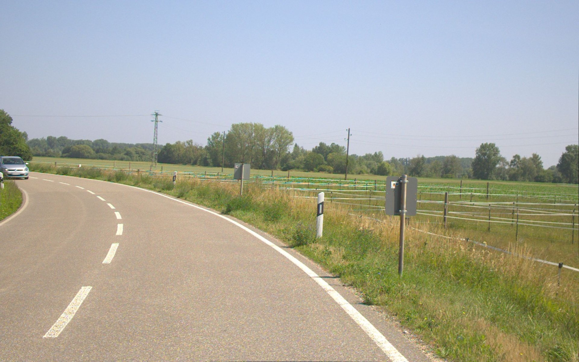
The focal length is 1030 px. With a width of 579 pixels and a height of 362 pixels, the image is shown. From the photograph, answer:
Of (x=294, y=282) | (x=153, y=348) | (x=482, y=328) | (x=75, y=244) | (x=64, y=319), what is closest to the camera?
(x=153, y=348)

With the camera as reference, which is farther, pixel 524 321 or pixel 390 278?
pixel 390 278

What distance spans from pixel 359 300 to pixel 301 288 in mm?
1290

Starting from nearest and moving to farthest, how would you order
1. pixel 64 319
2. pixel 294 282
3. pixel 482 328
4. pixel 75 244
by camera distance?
1. pixel 482 328
2. pixel 64 319
3. pixel 294 282
4. pixel 75 244

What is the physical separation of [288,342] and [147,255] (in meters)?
8.40

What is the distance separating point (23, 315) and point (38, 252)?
717 centimetres

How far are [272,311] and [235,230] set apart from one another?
11938 mm

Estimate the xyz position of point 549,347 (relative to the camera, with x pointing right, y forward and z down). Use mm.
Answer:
(2271, 8945, 1464)

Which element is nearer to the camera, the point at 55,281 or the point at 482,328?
the point at 482,328

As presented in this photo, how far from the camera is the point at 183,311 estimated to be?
10.7m

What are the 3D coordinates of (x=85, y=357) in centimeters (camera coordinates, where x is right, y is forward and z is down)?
(-160, 821, 142)

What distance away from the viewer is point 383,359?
26.4ft

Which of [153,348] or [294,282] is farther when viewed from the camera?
[294,282]

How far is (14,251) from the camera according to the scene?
58.1ft

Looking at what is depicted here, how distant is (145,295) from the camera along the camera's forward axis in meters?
11.8

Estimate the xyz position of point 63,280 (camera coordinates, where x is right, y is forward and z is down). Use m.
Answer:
(-2.88, 13.27, 1.32)

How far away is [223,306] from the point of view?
10.9 meters

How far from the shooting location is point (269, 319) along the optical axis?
10083 millimetres

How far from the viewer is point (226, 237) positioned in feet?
66.9

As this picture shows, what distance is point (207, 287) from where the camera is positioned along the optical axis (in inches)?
494

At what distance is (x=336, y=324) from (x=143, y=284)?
12.7ft

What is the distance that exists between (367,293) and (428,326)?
2.57 metres

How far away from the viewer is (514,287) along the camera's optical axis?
12.7 meters
